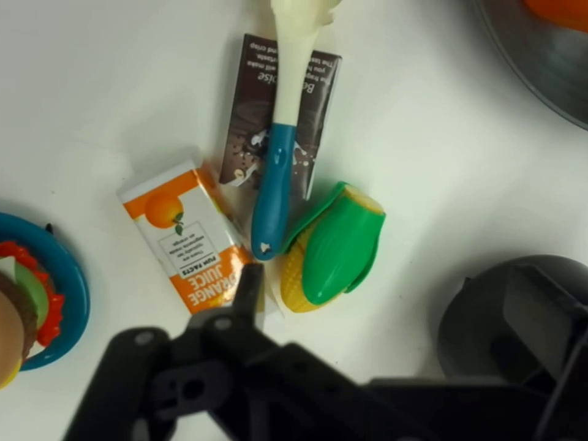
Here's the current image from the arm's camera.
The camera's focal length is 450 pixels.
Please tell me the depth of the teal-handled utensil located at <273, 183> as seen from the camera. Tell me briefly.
Roughly 21.6 cm.
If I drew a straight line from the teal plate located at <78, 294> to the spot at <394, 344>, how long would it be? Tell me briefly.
Around 19.5 cm, point to point.
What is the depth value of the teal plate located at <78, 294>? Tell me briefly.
About 24.8 cm.
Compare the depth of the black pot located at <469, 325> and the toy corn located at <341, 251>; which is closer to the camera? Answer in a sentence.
The toy corn is nearer the lens.
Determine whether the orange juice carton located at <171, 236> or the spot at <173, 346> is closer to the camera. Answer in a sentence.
The spot at <173, 346> is nearer the lens.
